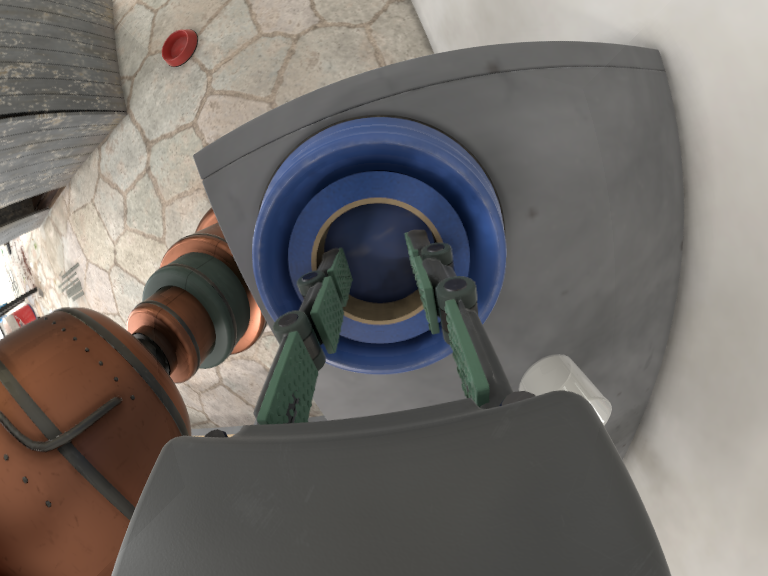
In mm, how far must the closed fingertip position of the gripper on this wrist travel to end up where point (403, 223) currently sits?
51

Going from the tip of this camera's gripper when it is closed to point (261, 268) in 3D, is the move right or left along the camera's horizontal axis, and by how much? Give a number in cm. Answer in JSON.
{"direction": "left", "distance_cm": 7.0}

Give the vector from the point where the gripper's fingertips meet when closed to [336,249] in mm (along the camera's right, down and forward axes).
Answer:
(-26, -14, 10)

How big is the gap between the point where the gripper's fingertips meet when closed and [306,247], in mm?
45

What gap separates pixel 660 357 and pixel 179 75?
1709mm

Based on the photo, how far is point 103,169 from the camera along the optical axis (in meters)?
0.949

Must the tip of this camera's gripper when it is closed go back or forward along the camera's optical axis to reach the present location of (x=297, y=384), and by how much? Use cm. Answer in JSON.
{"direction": "back", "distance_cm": 7.1}

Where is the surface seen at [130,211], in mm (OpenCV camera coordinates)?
(-1270, -383, 1054)

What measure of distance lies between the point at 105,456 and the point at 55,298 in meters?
2.532

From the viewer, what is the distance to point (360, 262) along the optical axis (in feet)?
0.703

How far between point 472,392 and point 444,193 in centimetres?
14.1

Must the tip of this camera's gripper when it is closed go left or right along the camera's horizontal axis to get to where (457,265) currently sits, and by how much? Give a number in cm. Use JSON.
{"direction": "right", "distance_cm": 4.9}

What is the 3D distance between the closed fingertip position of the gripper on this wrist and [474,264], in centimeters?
6.6

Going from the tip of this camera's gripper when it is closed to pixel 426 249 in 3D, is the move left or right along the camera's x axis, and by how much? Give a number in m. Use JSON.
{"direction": "right", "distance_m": 0.025}

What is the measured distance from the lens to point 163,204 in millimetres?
1052

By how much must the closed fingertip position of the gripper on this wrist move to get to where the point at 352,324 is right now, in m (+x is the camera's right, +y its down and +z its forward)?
(-0.017, 0.034, 0.023)

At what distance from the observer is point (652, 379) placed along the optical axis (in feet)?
0.947

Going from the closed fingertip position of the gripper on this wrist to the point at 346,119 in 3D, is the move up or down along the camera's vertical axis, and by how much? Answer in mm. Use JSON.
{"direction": "up", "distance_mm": 102}

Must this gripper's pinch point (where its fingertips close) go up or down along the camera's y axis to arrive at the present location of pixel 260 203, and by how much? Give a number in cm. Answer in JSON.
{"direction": "up", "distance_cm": 5.2}

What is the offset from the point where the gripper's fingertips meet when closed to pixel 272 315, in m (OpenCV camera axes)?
(-0.068, 0.027, 0.009)
